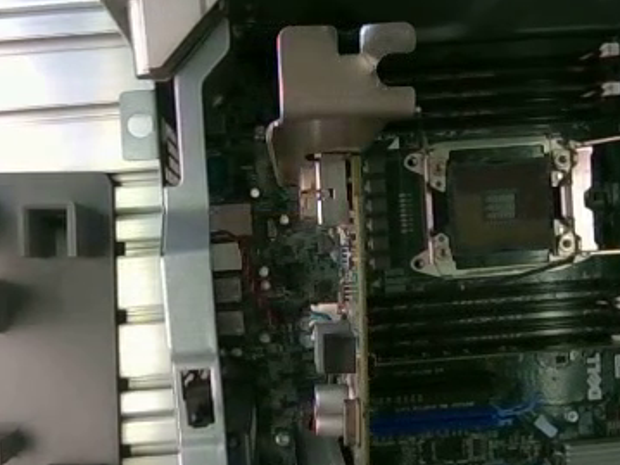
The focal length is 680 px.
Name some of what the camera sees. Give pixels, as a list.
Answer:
- gpu [337, 229]

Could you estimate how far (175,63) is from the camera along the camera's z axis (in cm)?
24.1

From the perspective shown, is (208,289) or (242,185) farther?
(242,185)

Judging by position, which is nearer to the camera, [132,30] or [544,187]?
[132,30]

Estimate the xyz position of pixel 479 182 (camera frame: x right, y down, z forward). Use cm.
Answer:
(9.3, -2.7, 38.1)

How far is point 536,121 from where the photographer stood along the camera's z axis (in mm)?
385

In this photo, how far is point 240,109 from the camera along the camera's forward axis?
14.95 inches

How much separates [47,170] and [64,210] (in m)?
0.050

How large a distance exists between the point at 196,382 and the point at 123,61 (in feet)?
0.776

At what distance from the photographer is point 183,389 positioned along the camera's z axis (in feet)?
0.739

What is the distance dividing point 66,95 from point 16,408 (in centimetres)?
18.3

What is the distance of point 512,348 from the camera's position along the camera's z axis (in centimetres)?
37.9

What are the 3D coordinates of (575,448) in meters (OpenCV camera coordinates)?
(0.150, 0.121, 0.374)

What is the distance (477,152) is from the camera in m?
0.383

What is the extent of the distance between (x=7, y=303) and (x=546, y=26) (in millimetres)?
334

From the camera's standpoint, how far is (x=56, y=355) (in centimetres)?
38.3

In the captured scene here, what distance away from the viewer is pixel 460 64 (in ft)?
1.260
